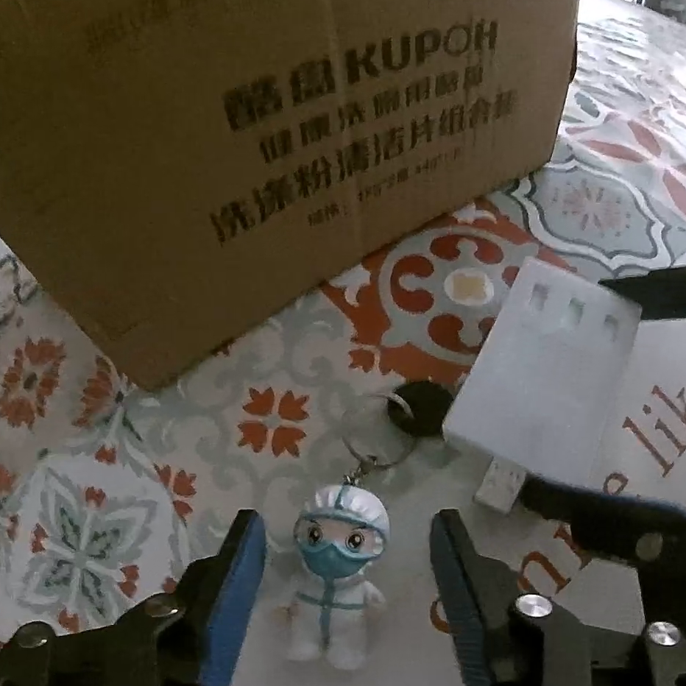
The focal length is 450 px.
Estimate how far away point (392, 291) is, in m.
0.18
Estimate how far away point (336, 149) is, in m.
0.13
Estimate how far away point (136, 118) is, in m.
0.09
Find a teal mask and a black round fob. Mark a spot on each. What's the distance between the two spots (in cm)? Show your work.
Teal mask: pixel (336, 573), depth ≈ 11.0 cm
Black round fob: pixel (417, 405), depth ≈ 15.2 cm
Gap in the image plane ≈ 5.1 cm
Depth gap = 15.2 - 11.0 = 4.2 cm
Straight-line distance = sqrt(gap in the image plane^2 + depth gap^2) = sqrt(5.1^2 + 4.2^2) = 6.6 cm
